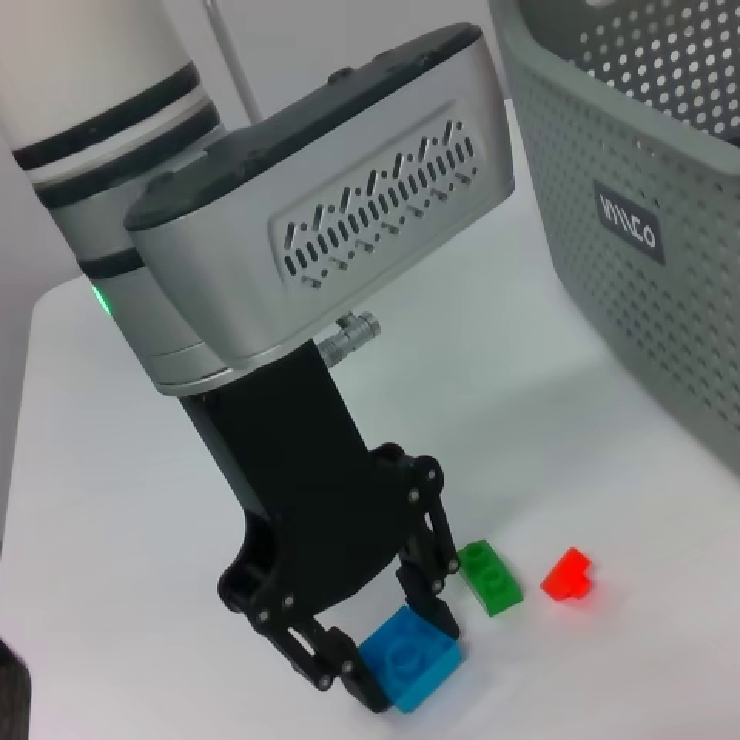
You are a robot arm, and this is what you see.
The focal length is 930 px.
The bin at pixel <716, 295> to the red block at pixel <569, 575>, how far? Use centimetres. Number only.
11.9
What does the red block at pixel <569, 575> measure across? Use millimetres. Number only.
15
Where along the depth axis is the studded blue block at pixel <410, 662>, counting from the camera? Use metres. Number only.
0.357
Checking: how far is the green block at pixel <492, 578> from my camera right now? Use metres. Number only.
0.376
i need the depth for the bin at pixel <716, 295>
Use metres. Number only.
0.328
